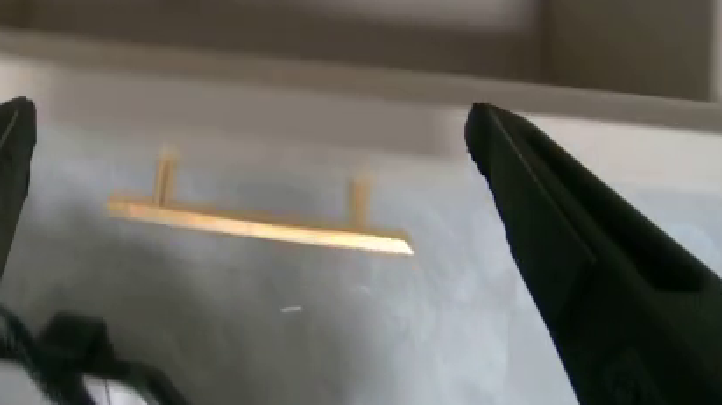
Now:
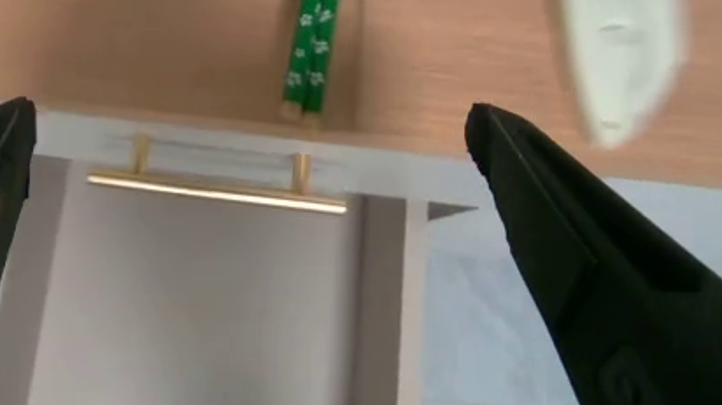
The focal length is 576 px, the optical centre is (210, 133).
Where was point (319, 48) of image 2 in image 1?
out of view
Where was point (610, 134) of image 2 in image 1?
out of view
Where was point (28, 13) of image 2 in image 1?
out of view
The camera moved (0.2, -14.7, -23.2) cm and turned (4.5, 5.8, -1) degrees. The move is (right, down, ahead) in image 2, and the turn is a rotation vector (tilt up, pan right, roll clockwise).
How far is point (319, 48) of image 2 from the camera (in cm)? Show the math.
Same point in image 1: out of view, so can't triangulate
Estimated depth: about 19.8 cm
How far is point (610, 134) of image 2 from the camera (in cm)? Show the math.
Same point in image 1: out of view, so can't triangulate
Estimated depth: about 20.2 cm
